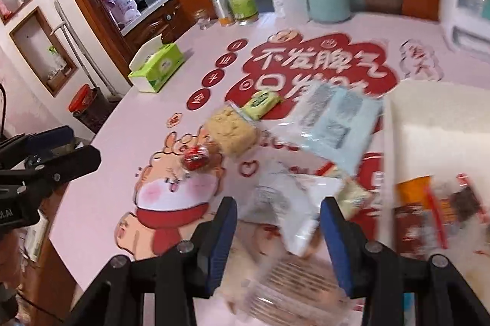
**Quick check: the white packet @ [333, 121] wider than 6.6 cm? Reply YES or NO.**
YES.

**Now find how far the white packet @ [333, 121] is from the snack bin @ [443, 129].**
17.9 cm.

